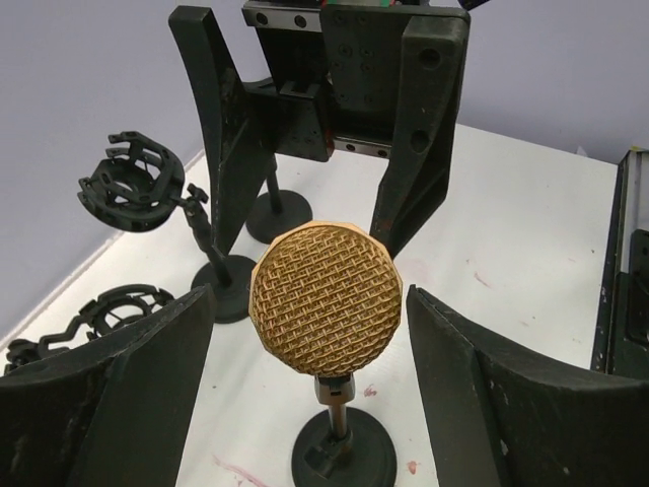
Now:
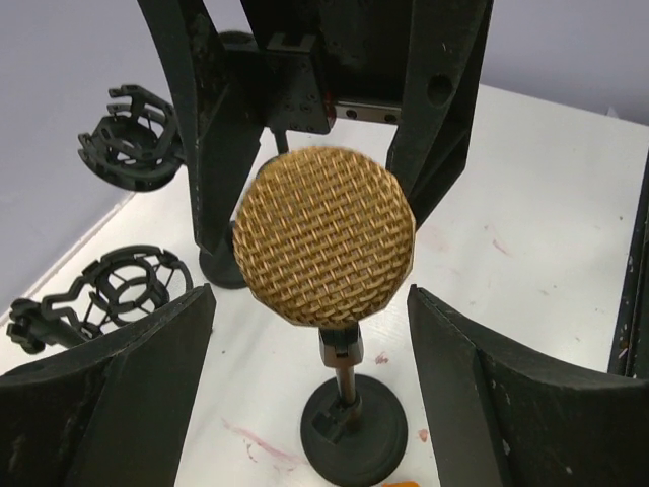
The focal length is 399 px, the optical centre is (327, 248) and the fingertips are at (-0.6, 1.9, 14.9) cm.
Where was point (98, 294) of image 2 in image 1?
[96, 334]
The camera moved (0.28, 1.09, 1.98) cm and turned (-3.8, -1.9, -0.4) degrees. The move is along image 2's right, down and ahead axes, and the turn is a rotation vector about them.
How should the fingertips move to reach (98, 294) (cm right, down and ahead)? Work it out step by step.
In image 1: (96, 334)
Lens distortion: small
Corrected for the turn = (96, 334) rotated by (3.8, 1.9, 0.4) degrees = (115, 304)
Disparity in x = 115 - 98 = 17 px
Pixels from centre = 115 - 327 = -212 px
Depth = (focal length * move right - pixels from centre * move ahead) / disparity = (399 * 0.28 - (-212) * 1.98) / 17 = (111.72 - (-419.76)) / 17 = 531.48 / 17 = 31.3 cm
Right of the camera ~ -18.1 cm
Down from the camera ~ 3.7 cm
From the fingertips = (right, down, depth) - fingertips = (-18.1, 3.7, 31.3) - (-0.6, 1.9, 14.9) = (-17.5, 1.8, 16.4) cm
Between the fingers? no
